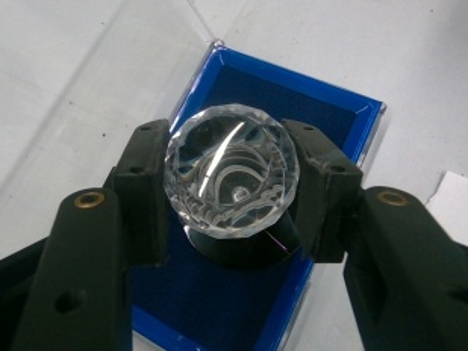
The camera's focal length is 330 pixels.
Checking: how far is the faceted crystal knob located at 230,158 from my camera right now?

In camera coordinates, the faceted crystal knob located at 230,158 has a depth of 87 mm.

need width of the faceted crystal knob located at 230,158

Side to side, the width of the faceted crystal knob located at 230,158 is about 35 mm.

